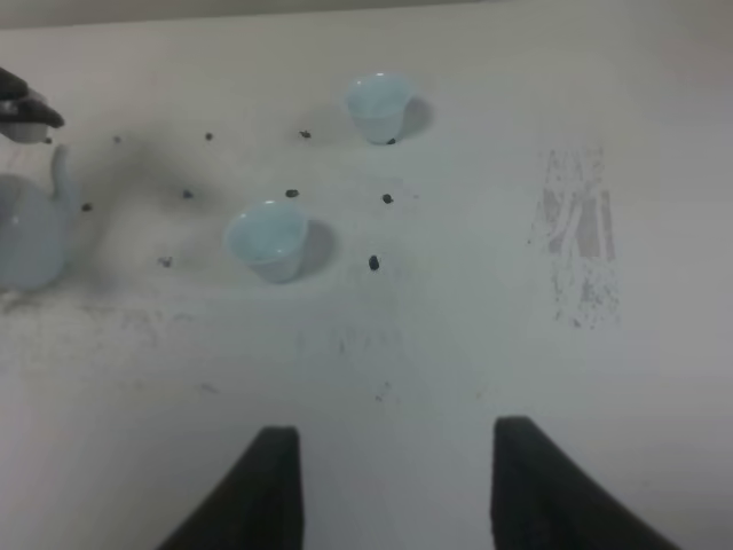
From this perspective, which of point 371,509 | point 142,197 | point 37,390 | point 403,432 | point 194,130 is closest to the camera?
point 371,509

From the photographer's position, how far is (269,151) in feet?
1.93

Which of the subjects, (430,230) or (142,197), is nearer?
(430,230)

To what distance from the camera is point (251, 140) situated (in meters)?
0.60

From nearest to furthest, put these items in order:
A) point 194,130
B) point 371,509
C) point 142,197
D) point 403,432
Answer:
point 371,509, point 403,432, point 142,197, point 194,130

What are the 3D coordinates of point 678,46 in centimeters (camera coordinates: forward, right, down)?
(60.2, 27.1, -20.1)

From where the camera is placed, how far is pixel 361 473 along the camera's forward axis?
1.271 ft

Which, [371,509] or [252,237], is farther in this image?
[252,237]

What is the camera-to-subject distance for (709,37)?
0.60 metres

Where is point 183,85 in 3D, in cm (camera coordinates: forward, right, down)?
(67.8, -17.6, -19.0)

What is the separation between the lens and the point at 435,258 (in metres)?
0.48

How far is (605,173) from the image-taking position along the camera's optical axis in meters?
0.51

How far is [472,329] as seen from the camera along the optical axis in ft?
1.44

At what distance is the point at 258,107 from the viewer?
2.084 ft

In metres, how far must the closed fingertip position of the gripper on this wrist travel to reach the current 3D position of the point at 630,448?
0.30

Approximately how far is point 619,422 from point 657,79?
325 millimetres

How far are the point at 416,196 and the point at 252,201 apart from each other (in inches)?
5.18

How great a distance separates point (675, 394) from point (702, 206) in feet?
0.51

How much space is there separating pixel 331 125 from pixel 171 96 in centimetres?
17.5

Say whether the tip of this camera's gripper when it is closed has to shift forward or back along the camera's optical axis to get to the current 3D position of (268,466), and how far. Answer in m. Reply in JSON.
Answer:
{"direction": "back", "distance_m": 0.020}

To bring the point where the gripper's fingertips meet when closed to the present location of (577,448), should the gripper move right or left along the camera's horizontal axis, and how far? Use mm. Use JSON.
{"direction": "right", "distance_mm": 112}

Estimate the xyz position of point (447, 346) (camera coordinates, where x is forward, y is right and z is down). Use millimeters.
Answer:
(435, 52, 42)

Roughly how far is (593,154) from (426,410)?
0.827 feet

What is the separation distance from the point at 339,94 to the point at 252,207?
0.661ft

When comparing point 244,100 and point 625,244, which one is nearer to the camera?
point 625,244

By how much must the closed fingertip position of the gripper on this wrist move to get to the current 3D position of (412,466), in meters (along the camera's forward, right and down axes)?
(0.266, 0.022, 0.074)

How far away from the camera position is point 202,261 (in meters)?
0.52
